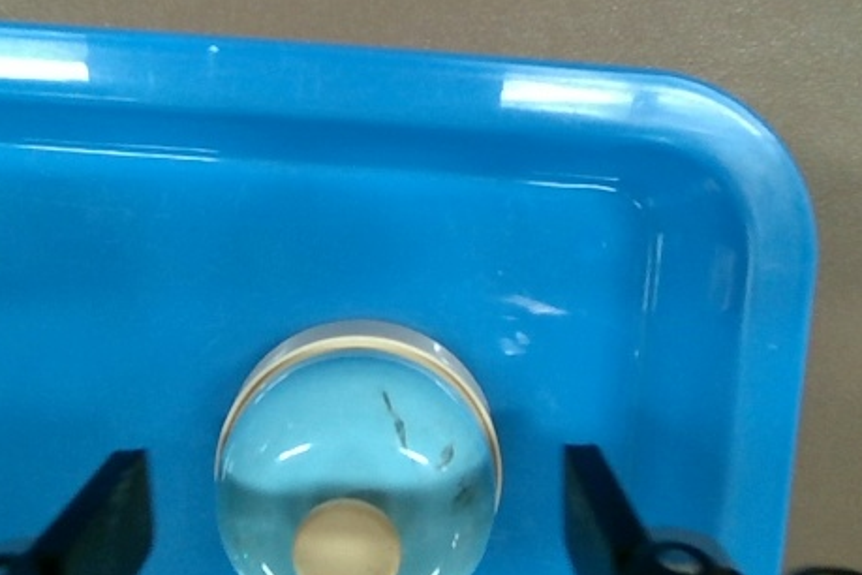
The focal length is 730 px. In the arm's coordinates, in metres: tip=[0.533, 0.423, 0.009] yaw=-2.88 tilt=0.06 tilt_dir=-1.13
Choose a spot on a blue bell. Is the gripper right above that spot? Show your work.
Blue bell: at (361, 470)
Where the gripper would land: (356, 463)
Gap right in the image ≈ 0.004 m
Gap up in the image ≈ 0.009 m
Image right, in the arm's axes = (cos(yaw), sin(yaw)) = (cos(-2.88), sin(-2.88)) = (-0.966, -0.259)
Image up, in the arm's axes = (-sin(yaw), cos(yaw)) = (0.259, -0.966)
Move = gap right · image right + gap up · image up = 0.004 · (-0.966, -0.259) + 0.009 · (0.259, -0.966) = (-0.002, -0.010) m
New position = tip + move = (0.533, 0.423) + (-0.002, -0.010) = (0.531, 0.413) m
Distance to move = √((-0.002)² + (-0.010)²) = 0.010 m
Lined up (within 0.02 m)? 0.010 < 0.02, so yes
